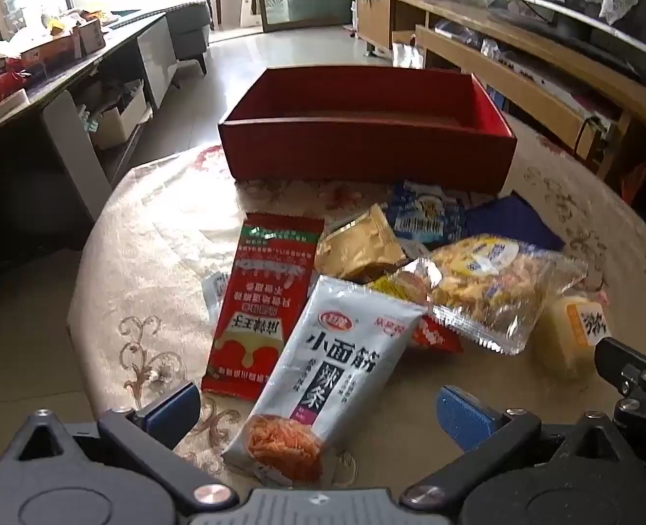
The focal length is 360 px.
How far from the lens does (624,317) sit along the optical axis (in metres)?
0.239

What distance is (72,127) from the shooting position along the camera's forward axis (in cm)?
48.2

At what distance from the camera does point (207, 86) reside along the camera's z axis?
4.726ft

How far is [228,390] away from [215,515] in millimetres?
176

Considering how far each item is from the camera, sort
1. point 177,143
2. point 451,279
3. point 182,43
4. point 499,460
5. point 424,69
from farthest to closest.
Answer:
point 182,43
point 177,143
point 424,69
point 451,279
point 499,460

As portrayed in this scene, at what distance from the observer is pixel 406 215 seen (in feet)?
0.966

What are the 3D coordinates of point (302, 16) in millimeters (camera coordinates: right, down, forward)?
(-145, -1898, 2324)

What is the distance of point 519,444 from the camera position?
70 mm

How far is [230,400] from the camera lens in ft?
0.709

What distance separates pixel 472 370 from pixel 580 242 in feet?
0.651

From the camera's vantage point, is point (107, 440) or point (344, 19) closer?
point (107, 440)

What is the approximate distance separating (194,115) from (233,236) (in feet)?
3.624

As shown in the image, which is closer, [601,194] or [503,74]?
[601,194]

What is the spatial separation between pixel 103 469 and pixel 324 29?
2783mm

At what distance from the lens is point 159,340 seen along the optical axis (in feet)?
0.814

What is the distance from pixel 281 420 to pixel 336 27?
2800 millimetres

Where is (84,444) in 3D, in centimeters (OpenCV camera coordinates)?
(-6.3, 4.6, 7.1)

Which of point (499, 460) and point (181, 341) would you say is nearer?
point (499, 460)

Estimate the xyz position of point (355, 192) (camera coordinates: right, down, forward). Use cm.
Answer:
(3.1, -6.8, 34.8)

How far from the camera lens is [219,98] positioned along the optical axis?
4.288 ft

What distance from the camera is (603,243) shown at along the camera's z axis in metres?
0.295

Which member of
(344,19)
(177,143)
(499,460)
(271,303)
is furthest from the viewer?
(344,19)

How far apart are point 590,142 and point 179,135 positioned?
113.0cm
